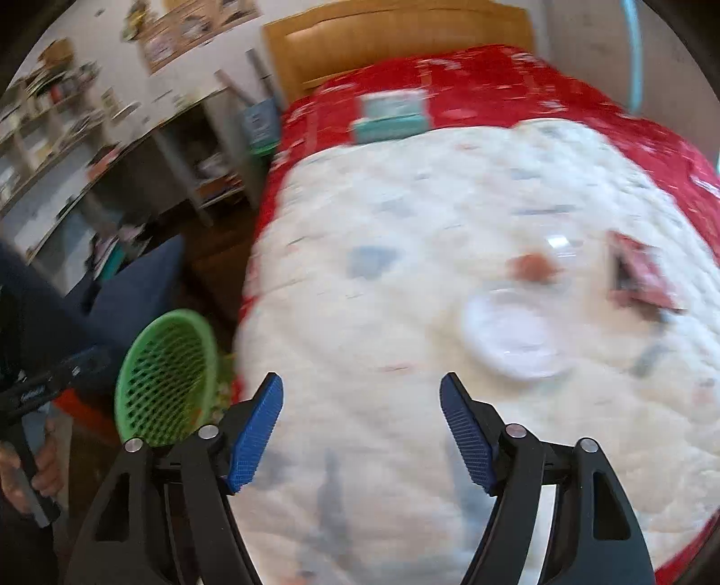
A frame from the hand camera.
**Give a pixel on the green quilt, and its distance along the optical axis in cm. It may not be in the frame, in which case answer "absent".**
absent

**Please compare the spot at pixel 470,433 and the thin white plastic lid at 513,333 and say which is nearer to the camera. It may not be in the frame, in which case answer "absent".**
The spot at pixel 470,433.

